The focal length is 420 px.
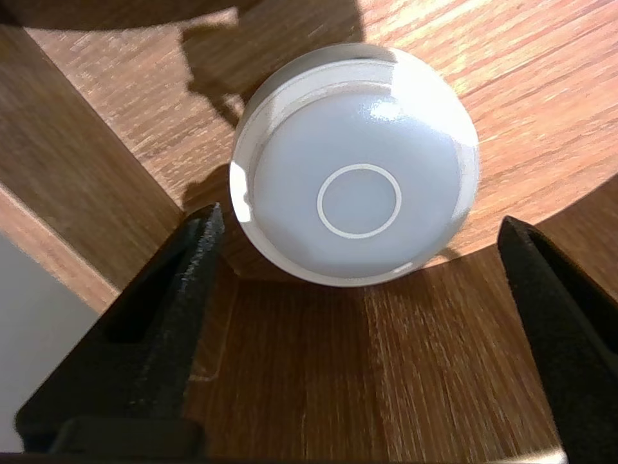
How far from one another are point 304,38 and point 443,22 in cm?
5.3

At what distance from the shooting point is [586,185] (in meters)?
0.193

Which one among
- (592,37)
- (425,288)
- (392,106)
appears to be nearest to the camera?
(392,106)

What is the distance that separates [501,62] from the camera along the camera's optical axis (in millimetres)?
165

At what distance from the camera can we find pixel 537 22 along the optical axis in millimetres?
156

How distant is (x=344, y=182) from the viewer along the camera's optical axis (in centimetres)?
13.1

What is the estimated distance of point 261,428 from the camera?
15.4cm

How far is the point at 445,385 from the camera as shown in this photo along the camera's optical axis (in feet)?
0.537

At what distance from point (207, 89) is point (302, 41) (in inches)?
1.66

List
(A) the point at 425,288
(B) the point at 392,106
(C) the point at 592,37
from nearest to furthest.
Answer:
(B) the point at 392,106 < (C) the point at 592,37 < (A) the point at 425,288

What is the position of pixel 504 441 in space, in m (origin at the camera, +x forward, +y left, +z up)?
(0.141, -0.068, -0.072)

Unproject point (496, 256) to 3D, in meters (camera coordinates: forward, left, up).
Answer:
(0.206, -0.094, -0.012)

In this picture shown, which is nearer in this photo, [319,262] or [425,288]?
[319,262]

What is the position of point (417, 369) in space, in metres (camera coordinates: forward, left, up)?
(0.172, -0.045, -0.057)

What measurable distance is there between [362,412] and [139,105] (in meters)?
0.151

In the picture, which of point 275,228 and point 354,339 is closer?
point 275,228

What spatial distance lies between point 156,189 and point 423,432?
14.8 cm

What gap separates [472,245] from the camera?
0.693 ft

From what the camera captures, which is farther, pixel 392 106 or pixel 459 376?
pixel 459 376

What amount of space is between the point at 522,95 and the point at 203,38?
13.0 cm

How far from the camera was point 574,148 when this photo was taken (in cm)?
18.4

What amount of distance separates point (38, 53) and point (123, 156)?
4.5 centimetres

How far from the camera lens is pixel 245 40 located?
160mm
